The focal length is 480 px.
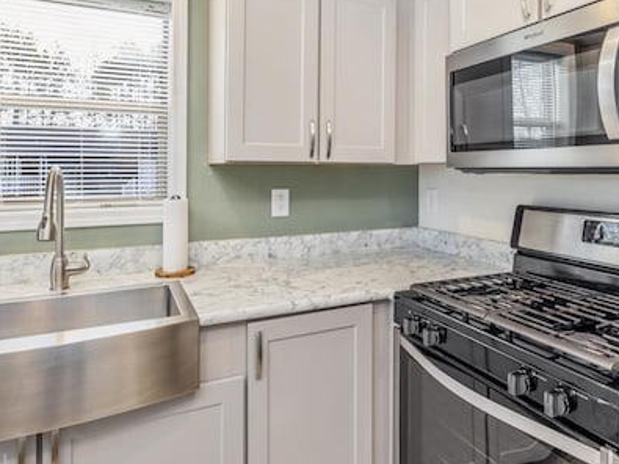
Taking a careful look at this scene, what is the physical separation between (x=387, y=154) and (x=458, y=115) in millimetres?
415

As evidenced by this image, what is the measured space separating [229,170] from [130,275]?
0.59 meters

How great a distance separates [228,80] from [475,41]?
0.87 meters

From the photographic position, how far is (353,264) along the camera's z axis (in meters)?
2.03

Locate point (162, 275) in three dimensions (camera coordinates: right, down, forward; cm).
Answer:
(-55, 16, 181)

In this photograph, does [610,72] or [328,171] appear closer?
[610,72]

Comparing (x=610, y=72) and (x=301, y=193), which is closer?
(x=610, y=72)

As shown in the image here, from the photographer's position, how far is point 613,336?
43.0 inches

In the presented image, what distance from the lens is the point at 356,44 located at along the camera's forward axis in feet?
6.33

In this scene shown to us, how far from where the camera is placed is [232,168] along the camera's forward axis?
207 centimetres

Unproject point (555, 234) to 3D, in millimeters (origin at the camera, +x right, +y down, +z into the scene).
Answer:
(863, 7, 1660)

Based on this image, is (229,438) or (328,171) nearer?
(229,438)

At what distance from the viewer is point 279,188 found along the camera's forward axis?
7.12 feet

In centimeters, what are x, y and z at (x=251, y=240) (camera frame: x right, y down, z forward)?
(-25, 4, 212)

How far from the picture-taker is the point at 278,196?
217 centimetres

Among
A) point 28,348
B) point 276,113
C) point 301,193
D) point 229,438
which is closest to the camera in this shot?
point 28,348

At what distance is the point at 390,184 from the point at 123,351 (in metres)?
1.60

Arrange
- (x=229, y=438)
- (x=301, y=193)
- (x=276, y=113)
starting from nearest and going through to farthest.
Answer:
(x=229, y=438), (x=276, y=113), (x=301, y=193)

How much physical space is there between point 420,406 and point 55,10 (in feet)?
6.17

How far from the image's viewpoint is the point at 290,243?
220 cm

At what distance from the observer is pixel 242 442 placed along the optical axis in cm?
140

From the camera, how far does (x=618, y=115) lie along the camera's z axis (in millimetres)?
1120

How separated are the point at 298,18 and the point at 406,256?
1.12 meters
